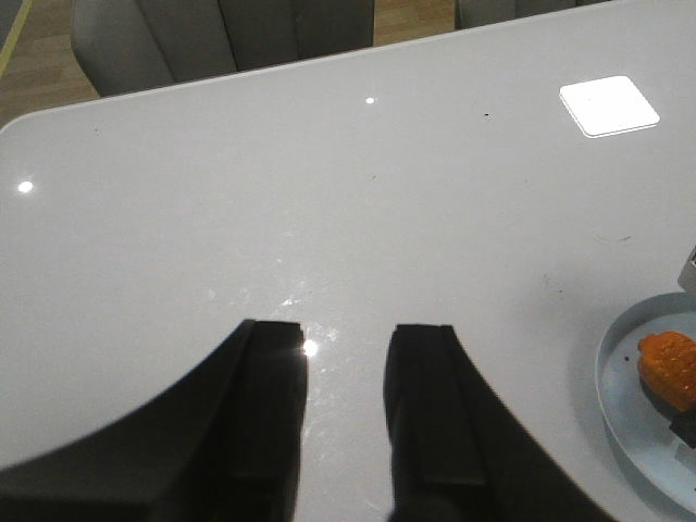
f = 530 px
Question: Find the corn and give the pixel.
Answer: Corn not visible.

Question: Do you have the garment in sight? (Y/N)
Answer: N.

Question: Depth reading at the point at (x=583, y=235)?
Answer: 20.7 inches.

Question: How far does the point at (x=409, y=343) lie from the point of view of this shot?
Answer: 4.3 inches.

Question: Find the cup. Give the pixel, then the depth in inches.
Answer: Not found.

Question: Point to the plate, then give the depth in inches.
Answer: (x=616, y=370), 17.3 inches

